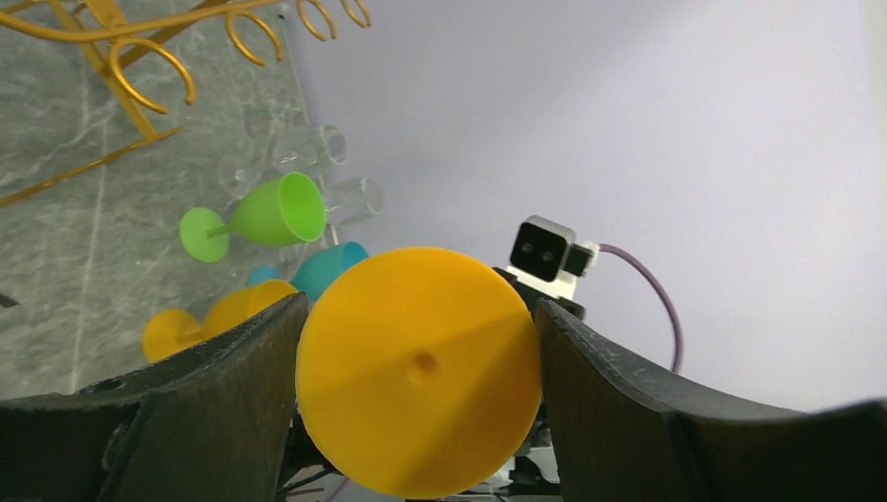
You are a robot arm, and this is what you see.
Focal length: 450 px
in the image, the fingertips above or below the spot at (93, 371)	above
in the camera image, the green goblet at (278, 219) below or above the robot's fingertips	above
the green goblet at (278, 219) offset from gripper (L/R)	7.0 in to the left
